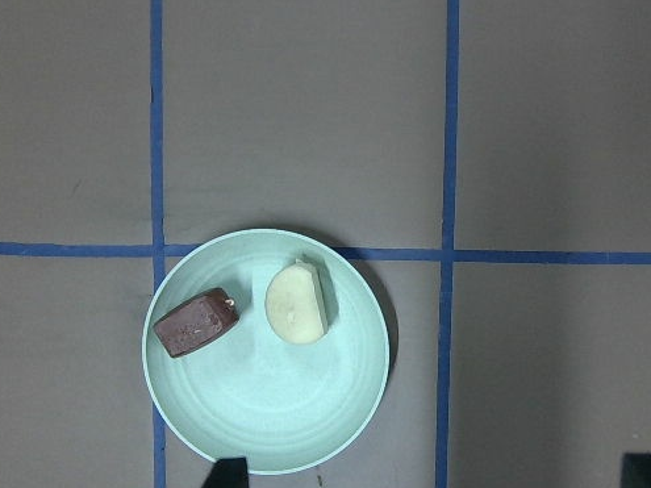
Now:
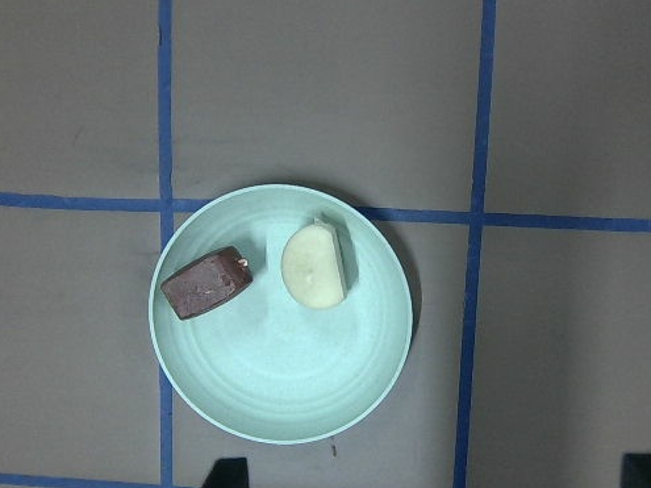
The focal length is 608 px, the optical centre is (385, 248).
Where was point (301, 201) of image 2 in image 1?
[284, 244]
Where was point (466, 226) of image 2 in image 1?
[437, 263]
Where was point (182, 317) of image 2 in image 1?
[173, 355]
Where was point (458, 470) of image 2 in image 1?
out of view
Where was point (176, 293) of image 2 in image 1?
[168, 333]
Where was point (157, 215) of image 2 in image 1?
[149, 259]
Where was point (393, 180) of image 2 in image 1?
[369, 222]
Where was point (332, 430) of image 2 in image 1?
[316, 460]
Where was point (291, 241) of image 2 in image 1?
[274, 281]
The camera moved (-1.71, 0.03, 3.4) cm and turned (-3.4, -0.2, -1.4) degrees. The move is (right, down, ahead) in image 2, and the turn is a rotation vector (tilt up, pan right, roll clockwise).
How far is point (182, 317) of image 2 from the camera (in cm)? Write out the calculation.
Match in image 1: (173, 355)
Lens distortion: small
Corrected for the turn = (173, 355) rotated by (3.4, 0.2, 1.4) degrees = (175, 313)
Shift in x = 175 - 182 = -7 px, too small to triangulate
Depth by eye ≈ 44.4 cm
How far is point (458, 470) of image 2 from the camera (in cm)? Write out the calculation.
Match in image 1: out of view, so can't triangulate
Depth by eye ≈ 49.4 cm
